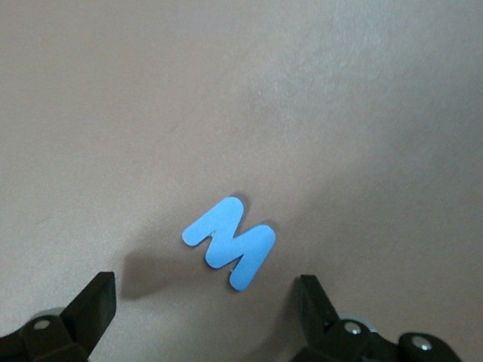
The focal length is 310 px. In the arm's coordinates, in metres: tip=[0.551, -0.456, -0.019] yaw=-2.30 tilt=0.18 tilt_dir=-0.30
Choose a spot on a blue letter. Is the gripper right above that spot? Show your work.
Blue letter: pixel (218, 224)
Spot straight below the gripper: (207, 290)
Offset right in the image ≈ 0.009 m
Offset up in the image ≈ 0.036 m
Image right, in the arm's axes = (cos(yaw), sin(yaw)) = (cos(-2.30), sin(-2.30)) = (-0.666, -0.746)
Image up, in the arm's axes = (-sin(yaw), cos(yaw)) = (0.746, -0.666)
Move = offset right × image right + offset up × image up = 0.009 × (-0.666, -0.746) + 0.036 × (0.746, -0.666) = (0.021, -0.031) m
Target = tip + move = (0.551, -0.456) + (0.021, -0.031) = (0.572, -0.487) m
Length of the move = √(0.021² + (-0.031)²) = 0.037 m
Lined up (within 0.02 m)? 0.037 ≥ 0.02, so no
